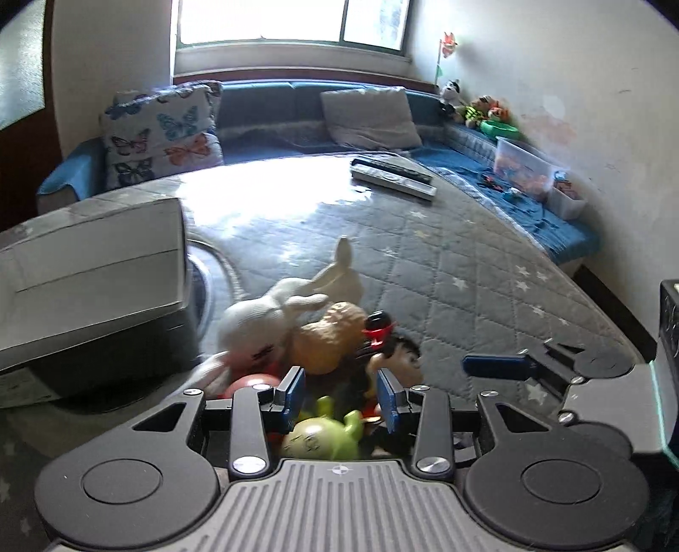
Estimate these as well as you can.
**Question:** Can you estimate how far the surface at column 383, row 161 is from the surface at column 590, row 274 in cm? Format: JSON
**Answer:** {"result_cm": 168.7}

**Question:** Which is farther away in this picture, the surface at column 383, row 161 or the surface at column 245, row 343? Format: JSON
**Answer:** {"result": "surface at column 383, row 161"}

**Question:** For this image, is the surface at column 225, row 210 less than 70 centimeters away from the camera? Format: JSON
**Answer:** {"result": true}

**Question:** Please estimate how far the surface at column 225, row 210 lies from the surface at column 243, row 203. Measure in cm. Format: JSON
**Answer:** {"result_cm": 3.2}

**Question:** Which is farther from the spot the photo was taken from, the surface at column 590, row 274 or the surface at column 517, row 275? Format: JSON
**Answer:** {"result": "surface at column 590, row 274"}

